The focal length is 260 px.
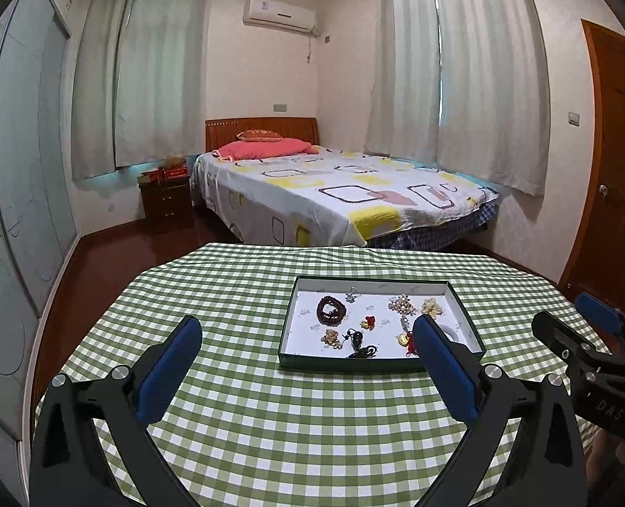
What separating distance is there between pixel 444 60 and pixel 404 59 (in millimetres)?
361

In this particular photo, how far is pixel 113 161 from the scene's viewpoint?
5.331 ft

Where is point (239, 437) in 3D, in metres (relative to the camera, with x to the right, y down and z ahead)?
(-0.087, 0.227, 0.245)

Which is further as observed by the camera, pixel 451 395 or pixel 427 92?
pixel 427 92

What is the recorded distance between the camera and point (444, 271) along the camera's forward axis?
580mm

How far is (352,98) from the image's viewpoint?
2293 mm

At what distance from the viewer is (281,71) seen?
2.35 m

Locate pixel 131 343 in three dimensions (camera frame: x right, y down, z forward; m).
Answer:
(-0.321, 0.164, 0.353)

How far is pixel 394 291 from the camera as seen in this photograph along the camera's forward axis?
1.680ft

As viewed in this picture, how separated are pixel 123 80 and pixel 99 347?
2298mm

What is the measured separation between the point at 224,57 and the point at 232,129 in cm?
81.6

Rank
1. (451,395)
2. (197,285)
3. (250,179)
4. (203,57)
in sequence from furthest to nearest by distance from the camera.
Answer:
(203,57) > (250,179) > (197,285) > (451,395)

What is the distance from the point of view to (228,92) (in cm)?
213.4

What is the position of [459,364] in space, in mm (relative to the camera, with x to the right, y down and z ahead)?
(51, 39, 73)

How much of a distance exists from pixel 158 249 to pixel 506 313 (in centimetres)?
207.6

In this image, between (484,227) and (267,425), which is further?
(484,227)

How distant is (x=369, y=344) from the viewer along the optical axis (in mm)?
396

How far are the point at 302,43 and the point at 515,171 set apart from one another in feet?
8.70

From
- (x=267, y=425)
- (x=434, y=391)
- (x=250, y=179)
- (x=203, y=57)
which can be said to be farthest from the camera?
(x=203, y=57)

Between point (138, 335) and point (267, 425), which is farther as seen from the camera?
point (138, 335)

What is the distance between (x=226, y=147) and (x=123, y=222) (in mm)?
1253

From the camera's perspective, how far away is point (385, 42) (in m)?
1.63

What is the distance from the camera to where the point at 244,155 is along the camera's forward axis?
199.4 centimetres
